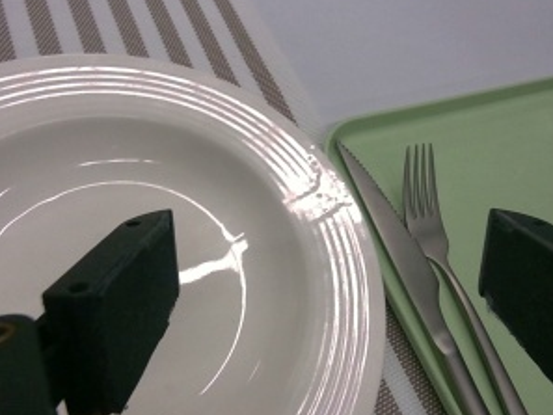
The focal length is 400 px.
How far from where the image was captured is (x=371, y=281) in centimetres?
17.0

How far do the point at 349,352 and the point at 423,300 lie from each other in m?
0.064

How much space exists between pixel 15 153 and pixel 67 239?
0.042m

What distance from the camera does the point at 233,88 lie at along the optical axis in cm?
20.0

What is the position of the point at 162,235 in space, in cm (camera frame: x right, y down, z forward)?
(-2.5, 0.6, 9.0)

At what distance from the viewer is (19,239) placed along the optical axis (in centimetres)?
17.1

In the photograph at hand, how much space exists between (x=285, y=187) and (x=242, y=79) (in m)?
0.099

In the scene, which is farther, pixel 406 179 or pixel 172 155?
pixel 406 179

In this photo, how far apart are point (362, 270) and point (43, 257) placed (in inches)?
5.24

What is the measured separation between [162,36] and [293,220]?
0.156 m

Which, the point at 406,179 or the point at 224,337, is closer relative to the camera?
the point at 224,337

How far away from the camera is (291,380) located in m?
0.157

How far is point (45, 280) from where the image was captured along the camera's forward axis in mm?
167

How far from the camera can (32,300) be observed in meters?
0.162

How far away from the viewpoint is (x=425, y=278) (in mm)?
208

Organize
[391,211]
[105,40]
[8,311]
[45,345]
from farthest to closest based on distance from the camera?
1. [105,40]
2. [391,211]
3. [8,311]
4. [45,345]

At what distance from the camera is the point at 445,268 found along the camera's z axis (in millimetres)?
213

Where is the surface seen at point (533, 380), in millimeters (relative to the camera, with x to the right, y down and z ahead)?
(129, 87, 196)

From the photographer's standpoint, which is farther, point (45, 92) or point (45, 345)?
point (45, 92)

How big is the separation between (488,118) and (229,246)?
0.218 m

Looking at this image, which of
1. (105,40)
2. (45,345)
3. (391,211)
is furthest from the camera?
(105,40)

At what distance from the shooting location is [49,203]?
0.586ft

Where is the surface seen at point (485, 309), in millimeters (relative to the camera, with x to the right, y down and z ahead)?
(111, 54, 209)
